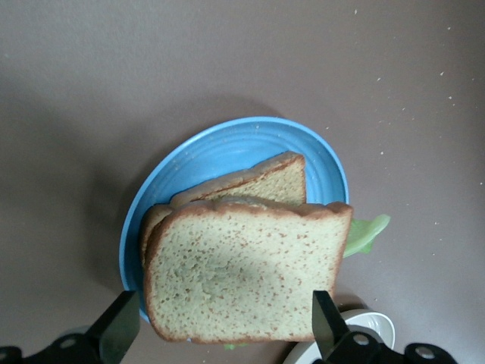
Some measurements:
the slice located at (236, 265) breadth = 13.9 cm
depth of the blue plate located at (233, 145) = 22.2 cm
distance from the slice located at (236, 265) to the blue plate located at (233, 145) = 8.7 cm
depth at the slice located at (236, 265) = 20.4 cm
